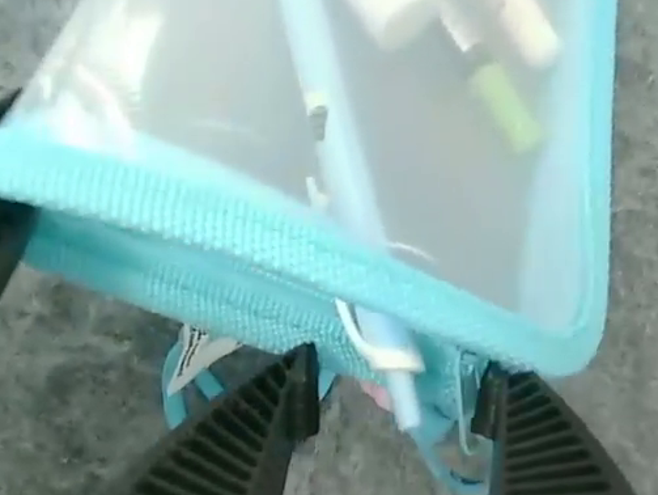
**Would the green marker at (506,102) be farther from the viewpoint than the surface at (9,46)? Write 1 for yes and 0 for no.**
1

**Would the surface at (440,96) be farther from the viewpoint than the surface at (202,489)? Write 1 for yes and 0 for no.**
1

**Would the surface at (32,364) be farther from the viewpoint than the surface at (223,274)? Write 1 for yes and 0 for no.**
1

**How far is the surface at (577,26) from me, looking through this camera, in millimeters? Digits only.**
191

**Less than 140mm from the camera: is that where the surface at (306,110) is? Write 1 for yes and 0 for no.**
0

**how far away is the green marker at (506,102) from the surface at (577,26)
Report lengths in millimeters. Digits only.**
76

